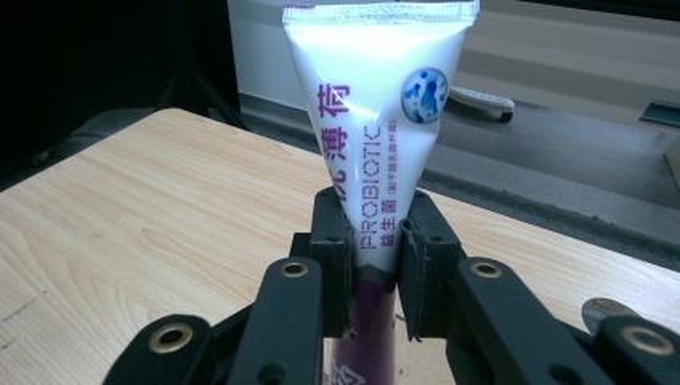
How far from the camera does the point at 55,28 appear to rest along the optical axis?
1.06 metres

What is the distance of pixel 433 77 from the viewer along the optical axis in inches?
2.98

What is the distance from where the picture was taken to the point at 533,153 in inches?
57.99

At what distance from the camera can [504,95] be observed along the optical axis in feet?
3.79

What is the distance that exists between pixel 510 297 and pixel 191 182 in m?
0.36

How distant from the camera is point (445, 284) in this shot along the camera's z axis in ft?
0.25

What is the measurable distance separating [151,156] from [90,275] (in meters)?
0.16

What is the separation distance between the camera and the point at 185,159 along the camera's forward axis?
1.292 feet

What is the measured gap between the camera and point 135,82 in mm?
1344

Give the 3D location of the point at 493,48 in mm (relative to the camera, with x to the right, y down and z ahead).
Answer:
(483, -451, 1089)

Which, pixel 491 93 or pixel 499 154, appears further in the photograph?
pixel 499 154

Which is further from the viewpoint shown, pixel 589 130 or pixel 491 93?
pixel 589 130

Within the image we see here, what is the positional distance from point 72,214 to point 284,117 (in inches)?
49.17

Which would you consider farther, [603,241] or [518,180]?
[518,180]

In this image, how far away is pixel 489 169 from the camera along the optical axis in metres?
1.37

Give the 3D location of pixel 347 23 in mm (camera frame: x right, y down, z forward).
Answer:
(2, -36, 74)

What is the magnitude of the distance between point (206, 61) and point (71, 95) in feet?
1.52

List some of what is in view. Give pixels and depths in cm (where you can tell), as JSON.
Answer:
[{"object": "disc", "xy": [605, 308]}, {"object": "white tube", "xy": [374, 103], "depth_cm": 7.6}]
